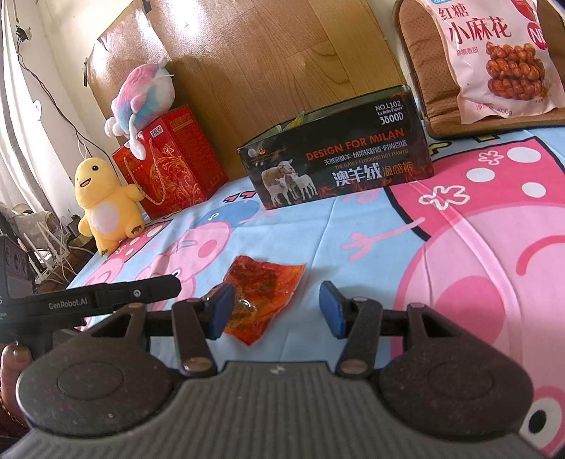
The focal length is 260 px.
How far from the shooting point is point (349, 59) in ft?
1.171

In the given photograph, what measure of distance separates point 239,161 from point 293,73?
0.225 m

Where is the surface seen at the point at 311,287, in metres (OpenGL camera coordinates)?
(0.025, -0.040, -0.174)

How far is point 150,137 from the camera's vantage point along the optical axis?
0.459 metres

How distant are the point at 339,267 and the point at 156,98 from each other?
1.518ft

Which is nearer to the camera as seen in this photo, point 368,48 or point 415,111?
point 415,111

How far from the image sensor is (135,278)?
1.076ft

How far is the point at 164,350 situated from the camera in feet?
0.538

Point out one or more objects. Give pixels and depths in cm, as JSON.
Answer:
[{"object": "black box", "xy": [335, 159], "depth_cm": 24.6}, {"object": "cartoon bedsheet", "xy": [353, 282], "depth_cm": 15.9}]

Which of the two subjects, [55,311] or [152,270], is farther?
[152,270]

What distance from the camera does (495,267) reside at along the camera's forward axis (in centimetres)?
10.8

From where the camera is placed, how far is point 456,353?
2.01 inches

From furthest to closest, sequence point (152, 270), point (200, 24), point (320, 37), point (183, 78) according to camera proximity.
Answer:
point (183, 78) → point (200, 24) → point (320, 37) → point (152, 270)

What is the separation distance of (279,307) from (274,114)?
0.403 m

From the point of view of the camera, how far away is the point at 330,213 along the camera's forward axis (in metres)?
0.244

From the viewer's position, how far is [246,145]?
28.3cm

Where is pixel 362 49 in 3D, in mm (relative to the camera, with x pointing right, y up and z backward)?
(141, 286, -338)

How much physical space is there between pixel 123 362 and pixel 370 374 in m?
0.060
